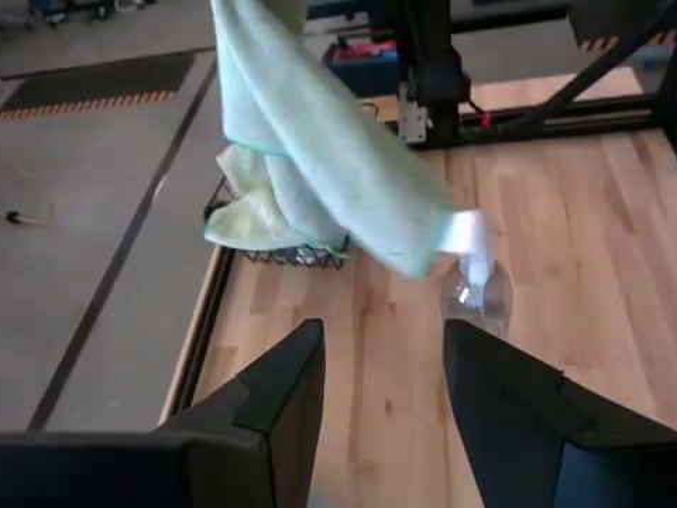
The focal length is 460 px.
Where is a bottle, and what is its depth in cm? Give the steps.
Pixel: (476, 284)
Edge pixels: (448, 273), (507, 275)
Size in pixels = sqrt((507 - 448)^2 + (275 - 273)^2) = 59 px
Actual size ≈ 5.9 cm
Depth = focal length * actual size / size in pixels = 460 * 5.9 / 59 = 46.0 cm
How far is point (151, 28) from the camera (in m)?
3.548
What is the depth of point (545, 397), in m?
0.067
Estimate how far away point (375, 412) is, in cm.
58.0
